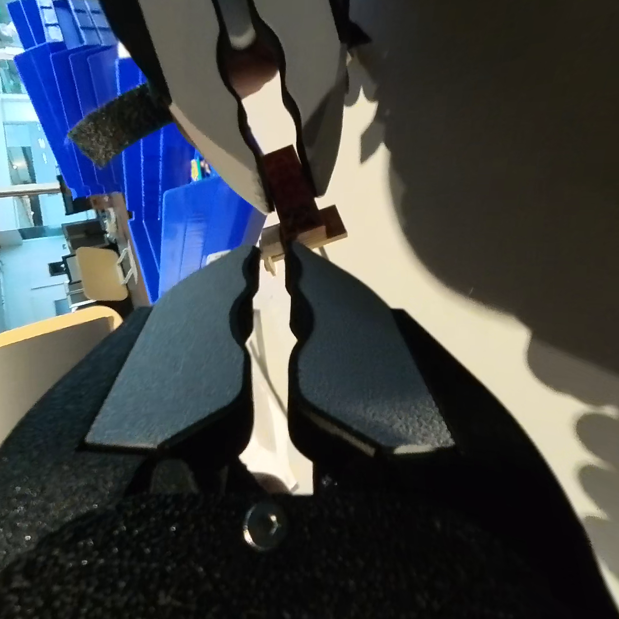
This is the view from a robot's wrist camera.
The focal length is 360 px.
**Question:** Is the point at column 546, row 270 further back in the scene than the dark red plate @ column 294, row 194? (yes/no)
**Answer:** Yes

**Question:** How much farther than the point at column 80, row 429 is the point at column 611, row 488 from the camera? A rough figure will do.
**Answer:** The point at column 611, row 488 is 11 centimeters farther back.

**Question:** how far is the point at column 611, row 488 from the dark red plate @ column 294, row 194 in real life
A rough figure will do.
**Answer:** Approximately 18 centimeters.

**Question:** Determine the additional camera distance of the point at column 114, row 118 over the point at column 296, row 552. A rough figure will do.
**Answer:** By about 11 centimeters.

